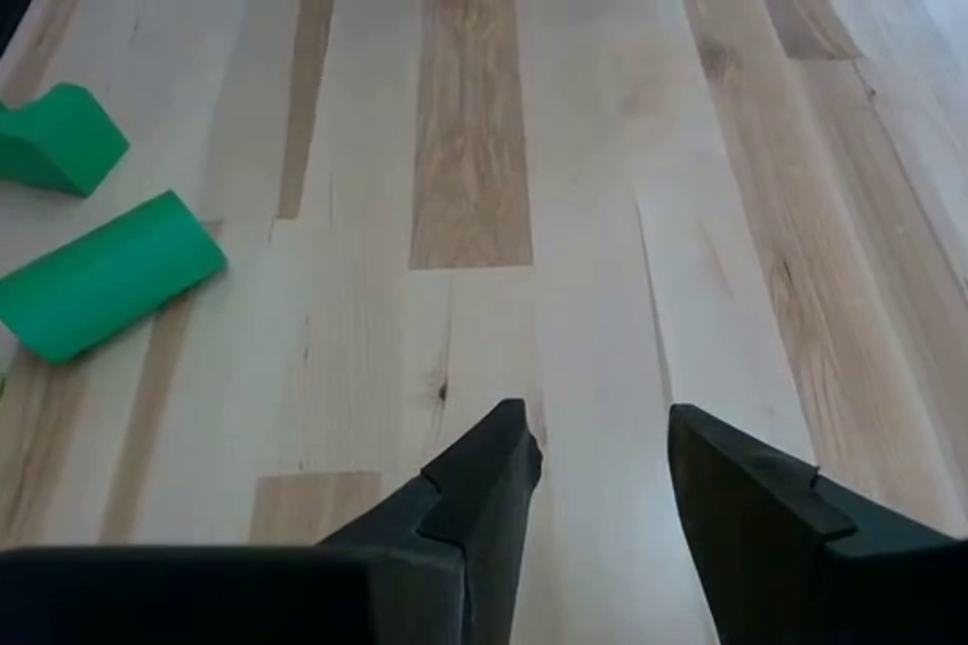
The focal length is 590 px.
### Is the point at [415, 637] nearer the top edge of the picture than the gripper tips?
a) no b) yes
a) no

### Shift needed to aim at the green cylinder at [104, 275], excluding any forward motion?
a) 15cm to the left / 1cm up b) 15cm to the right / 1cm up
a) 15cm to the left / 1cm up

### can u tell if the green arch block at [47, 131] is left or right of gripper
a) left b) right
a) left

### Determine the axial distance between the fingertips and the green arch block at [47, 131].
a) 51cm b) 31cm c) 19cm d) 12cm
d) 12cm

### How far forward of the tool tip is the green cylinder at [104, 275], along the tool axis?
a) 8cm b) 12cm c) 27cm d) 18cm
a) 8cm

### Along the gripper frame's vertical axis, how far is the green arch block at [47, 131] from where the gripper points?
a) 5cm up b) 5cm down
a) 5cm up

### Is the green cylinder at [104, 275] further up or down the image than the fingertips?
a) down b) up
b) up

